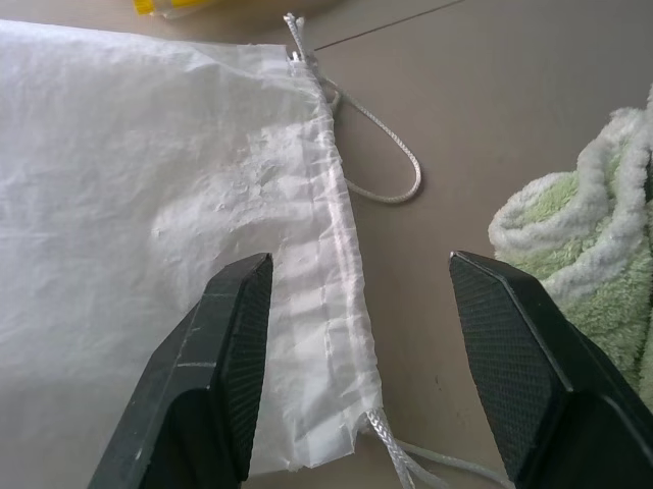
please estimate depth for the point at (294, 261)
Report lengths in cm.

14.9 centimetres.

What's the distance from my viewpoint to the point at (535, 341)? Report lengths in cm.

6.4 centimetres.

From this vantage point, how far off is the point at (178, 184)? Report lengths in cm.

14.2 centimetres.

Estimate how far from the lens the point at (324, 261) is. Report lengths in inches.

5.9 inches.

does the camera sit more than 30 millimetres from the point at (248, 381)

Yep.

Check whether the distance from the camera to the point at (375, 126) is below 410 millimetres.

Yep.

